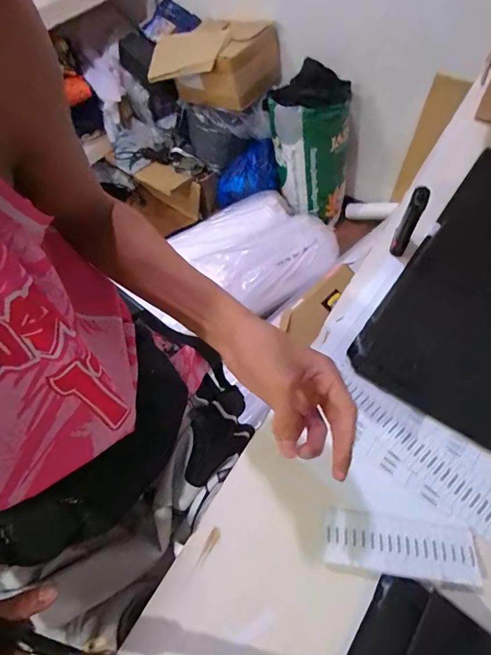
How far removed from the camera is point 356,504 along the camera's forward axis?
0.357m

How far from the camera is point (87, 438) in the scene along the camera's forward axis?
30.8 centimetres

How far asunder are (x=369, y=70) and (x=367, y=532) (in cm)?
147.9

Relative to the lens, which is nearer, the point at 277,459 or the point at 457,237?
the point at 277,459

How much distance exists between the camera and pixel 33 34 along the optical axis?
0.689 ft

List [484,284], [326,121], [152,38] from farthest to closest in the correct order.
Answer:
[152,38], [326,121], [484,284]

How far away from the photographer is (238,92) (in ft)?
4.245

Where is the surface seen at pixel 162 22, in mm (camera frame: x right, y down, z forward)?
(-333, -1216, 1453)

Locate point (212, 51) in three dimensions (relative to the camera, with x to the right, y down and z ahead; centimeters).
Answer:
(-12.2, -100.7, 132.7)

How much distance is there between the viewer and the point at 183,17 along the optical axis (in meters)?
1.416

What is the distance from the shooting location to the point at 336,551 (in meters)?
0.331

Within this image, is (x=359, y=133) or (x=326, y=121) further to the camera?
(x=359, y=133)

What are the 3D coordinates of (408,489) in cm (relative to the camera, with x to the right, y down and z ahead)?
(16.1, 16.0, 35.9)

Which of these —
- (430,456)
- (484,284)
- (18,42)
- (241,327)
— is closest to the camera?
(18,42)

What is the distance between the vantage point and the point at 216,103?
55.39 inches

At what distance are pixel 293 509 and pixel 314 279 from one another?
101.6cm

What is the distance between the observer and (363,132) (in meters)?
1.453

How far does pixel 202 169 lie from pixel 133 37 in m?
0.555

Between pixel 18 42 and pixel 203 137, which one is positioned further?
pixel 203 137

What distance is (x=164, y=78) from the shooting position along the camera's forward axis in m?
1.376

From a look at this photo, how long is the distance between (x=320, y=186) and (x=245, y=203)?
1.053ft

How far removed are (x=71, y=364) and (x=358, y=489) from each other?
293 mm

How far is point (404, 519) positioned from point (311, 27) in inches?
63.82
